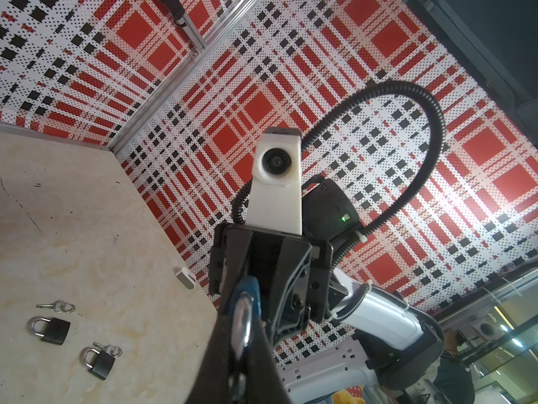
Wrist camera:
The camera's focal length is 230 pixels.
the lock at (x=101, y=365) L-R distance from jaws ... Left: 22 centimeters.
the padlock at (x=56, y=332) horizontal offset from tool tip ... Left: 28 centimeters.
gripper-frame up/down to the padlock at (x=56, y=332) ... Down: 24 centimeters.
the lock at (x=101, y=365) vertical alignment error from the gripper's centerline, hand camera ... Down: 30 centimeters.
